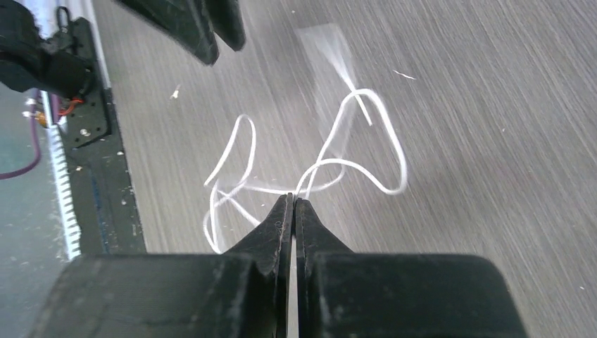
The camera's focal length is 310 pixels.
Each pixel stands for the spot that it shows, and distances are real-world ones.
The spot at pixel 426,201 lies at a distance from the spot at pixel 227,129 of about 9.7 inches.
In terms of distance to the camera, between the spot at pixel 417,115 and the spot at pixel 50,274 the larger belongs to the spot at pixel 50,274.
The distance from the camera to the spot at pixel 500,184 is 11.6 inches.
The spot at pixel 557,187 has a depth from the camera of 11.1 inches.
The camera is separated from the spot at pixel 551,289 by 10.8 inches.
